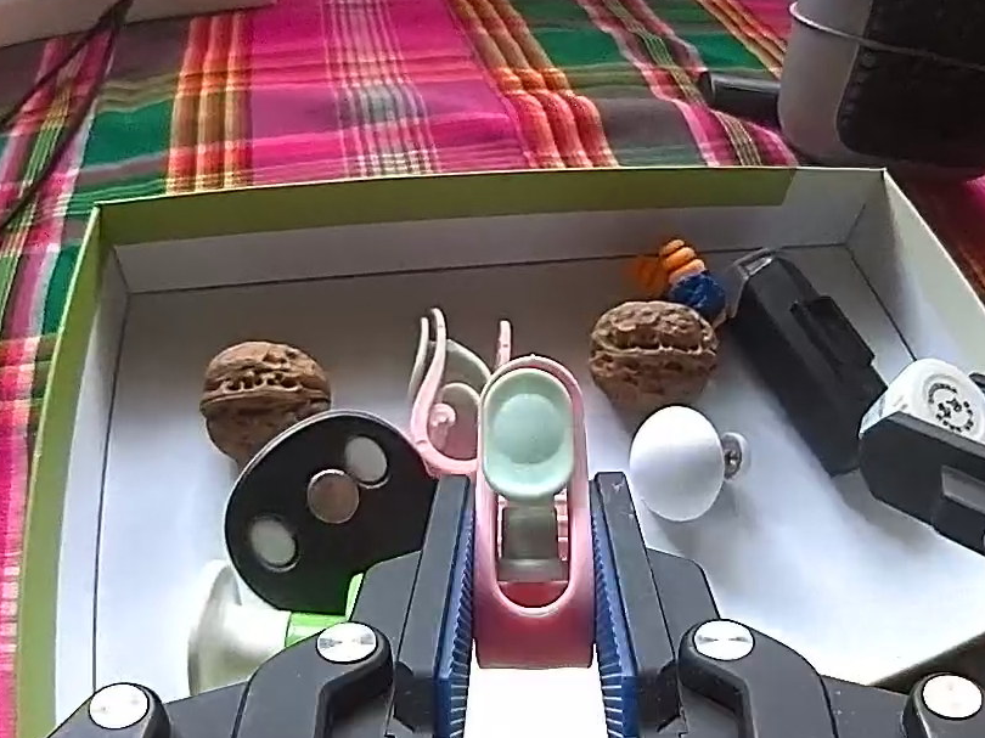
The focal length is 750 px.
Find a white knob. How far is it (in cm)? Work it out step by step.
Position in the image: (681, 460)
Edges: (637, 428), (720, 494)
Span in the image = √((720 − 637)² + (494 − 428)²) = 106 px
Actual span ≈ 2.4 cm
Distance from the camera = focal length × actual span / span in the image = 750 × 2.4 / 106 = 17.0 cm
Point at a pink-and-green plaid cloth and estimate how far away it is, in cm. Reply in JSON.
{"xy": [407, 50], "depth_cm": 30.7}
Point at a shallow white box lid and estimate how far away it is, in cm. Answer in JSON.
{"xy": [883, 210], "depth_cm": 22.6}
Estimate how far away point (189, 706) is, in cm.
7.0
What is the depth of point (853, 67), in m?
0.24
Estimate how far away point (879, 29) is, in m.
0.23
